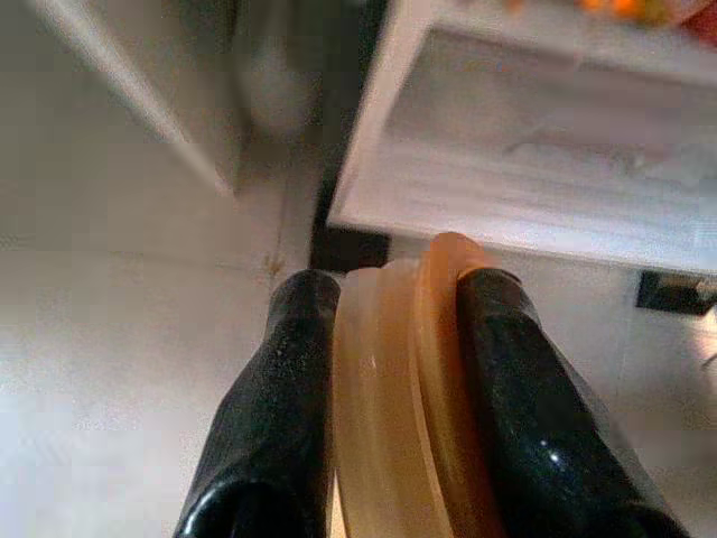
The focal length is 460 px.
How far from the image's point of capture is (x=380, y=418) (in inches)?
2.80

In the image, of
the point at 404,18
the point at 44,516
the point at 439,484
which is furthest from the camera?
the point at 44,516

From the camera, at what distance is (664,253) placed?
2.289 feet

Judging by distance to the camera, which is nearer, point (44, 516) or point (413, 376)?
point (413, 376)

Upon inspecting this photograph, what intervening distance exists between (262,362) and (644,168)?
77.4 centimetres

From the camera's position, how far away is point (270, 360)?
0.070 m

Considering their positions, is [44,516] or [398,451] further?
[44,516]

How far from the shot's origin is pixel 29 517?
61.4 centimetres

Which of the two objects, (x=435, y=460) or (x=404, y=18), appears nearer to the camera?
(x=435, y=460)

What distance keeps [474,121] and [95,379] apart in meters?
0.621

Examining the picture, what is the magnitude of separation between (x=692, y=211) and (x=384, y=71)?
2.157 feet

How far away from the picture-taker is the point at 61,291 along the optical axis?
0.624 meters

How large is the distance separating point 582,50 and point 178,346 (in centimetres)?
59.9

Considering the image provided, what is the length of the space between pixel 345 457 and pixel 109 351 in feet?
2.172

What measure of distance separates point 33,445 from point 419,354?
2.426 ft

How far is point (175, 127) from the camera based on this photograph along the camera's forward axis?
1.243 feet

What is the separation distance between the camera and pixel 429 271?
0.287 feet

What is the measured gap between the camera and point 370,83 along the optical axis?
0.292m

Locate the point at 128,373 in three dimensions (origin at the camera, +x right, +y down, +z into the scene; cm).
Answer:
(-32.4, 14.1, 63.1)

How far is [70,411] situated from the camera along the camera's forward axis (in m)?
0.622

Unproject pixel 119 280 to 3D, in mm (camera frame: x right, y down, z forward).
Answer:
(-338, 13, 635)

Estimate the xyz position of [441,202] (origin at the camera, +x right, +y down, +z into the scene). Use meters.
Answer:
(0.110, -0.095, 0.634)

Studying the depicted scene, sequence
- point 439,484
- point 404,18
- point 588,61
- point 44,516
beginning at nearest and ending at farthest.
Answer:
1. point 439,484
2. point 404,18
3. point 588,61
4. point 44,516
